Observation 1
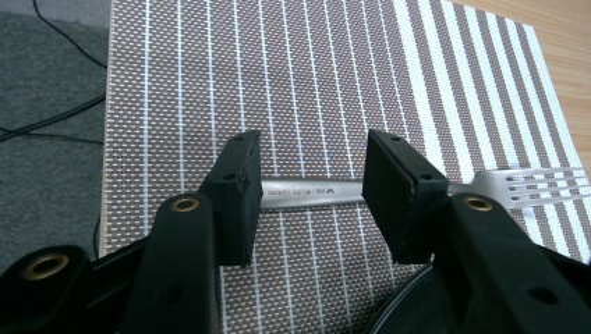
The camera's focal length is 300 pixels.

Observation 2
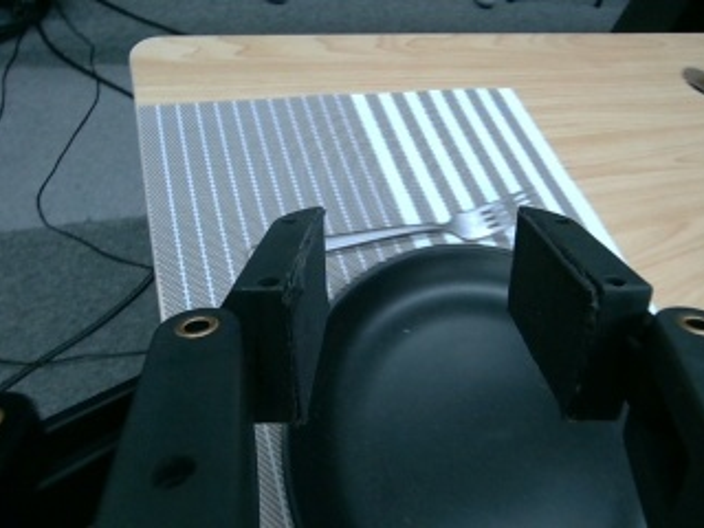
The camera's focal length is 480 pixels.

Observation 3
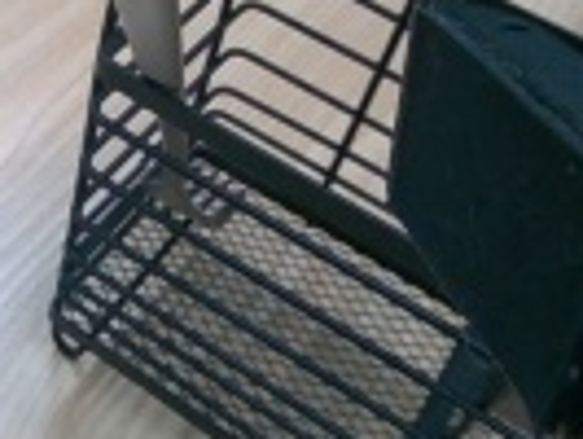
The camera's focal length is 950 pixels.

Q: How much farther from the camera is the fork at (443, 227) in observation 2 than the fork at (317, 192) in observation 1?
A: 18.1 cm
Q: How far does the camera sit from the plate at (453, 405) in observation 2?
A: approx. 24.8 cm
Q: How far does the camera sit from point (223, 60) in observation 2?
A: approx. 37.6 cm
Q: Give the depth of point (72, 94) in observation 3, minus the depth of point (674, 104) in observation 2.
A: -9.3 cm
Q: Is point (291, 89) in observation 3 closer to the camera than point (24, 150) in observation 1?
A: yes
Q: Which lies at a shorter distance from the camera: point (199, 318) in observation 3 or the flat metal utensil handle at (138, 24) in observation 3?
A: the flat metal utensil handle at (138, 24) in observation 3
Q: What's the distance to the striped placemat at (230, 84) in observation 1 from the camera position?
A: approx. 13.5 cm
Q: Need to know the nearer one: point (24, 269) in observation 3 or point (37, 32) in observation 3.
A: point (24, 269) in observation 3
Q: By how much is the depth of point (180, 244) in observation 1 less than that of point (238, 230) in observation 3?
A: 26.6 cm
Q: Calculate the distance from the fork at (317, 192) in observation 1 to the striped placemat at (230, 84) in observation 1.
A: approx. 6.2 cm
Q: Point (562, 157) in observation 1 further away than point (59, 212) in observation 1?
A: no
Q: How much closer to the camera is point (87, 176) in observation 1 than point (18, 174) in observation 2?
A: 40.5 cm
